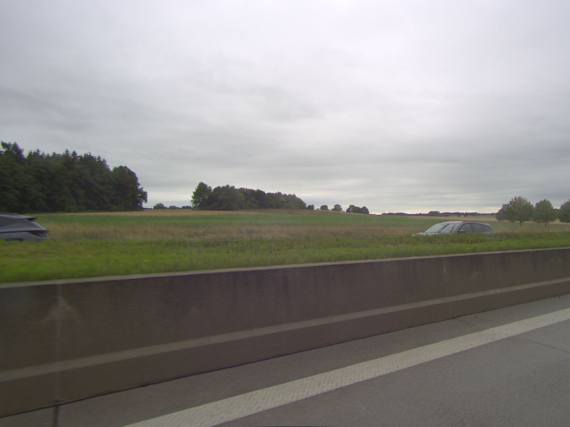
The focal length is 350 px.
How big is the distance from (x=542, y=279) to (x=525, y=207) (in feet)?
240

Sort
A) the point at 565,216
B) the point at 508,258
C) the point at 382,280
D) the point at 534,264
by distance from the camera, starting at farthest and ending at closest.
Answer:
the point at 565,216 > the point at 534,264 > the point at 508,258 > the point at 382,280

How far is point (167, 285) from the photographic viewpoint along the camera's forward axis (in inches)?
131

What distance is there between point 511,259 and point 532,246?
1.14 meters

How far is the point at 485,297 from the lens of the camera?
5.75 metres

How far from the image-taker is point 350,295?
4432 millimetres

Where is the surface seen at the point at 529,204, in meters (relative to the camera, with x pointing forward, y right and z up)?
(67.45, 47.92, 1.63)

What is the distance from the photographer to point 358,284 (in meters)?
4.47

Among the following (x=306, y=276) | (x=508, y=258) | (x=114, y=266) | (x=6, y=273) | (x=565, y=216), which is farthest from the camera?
(x=565, y=216)

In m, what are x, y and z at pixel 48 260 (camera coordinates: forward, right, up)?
(4.04, -2.66, -0.51)

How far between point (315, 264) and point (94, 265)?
2413 millimetres

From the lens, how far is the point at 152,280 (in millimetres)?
3361

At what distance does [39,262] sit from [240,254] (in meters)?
2.27

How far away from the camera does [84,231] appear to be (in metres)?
10.9

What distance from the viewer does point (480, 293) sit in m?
5.67

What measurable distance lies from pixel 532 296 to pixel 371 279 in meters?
4.10

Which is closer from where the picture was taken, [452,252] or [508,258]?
[452,252]

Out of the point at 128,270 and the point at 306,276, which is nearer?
the point at 128,270

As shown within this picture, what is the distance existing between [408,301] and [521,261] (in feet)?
10.3

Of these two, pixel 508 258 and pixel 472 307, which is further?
pixel 508 258

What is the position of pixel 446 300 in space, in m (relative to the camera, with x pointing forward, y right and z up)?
(5.22, 2.45, -1.26)

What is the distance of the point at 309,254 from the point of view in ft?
16.2

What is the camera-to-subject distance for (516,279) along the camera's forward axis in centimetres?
639
